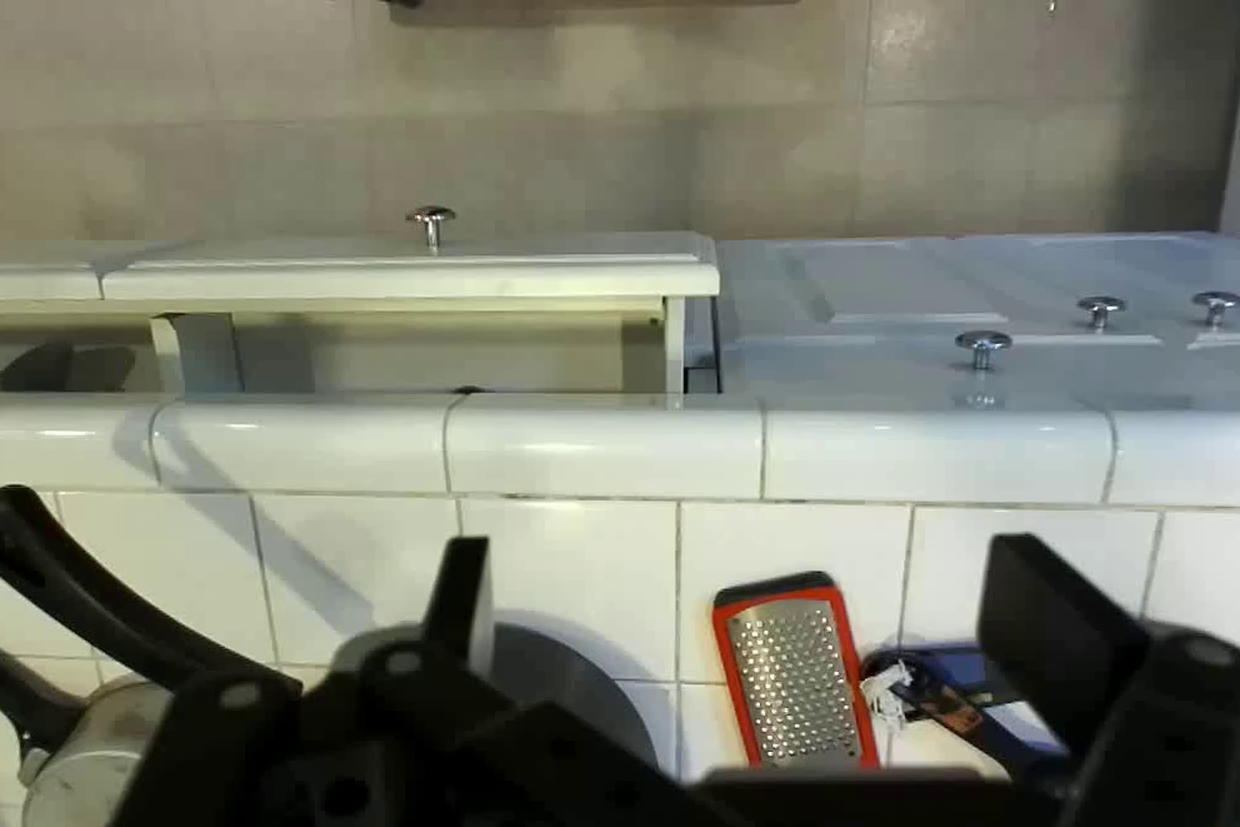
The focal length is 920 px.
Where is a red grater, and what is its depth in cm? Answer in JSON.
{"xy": [790, 658], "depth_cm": 46.9}
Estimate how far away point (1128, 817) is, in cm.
8.0
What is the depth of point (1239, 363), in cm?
50.2
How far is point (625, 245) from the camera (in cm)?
50.7
